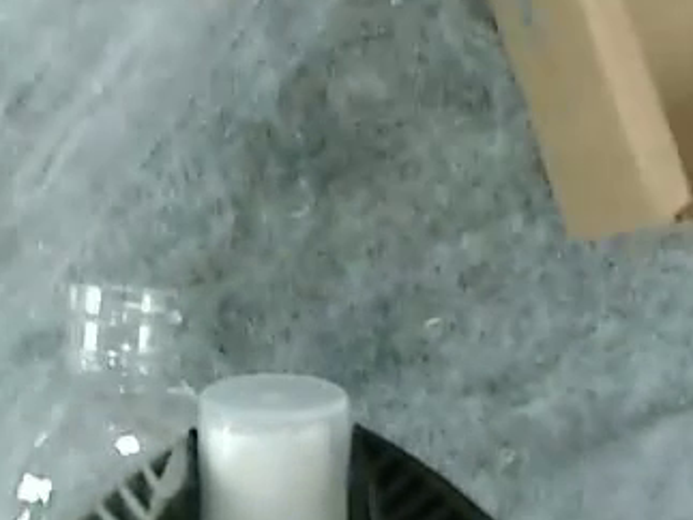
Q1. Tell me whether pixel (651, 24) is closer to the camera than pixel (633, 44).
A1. No.

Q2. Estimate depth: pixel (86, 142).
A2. About 0.173 metres.

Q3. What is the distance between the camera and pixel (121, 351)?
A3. About 0.172 metres.

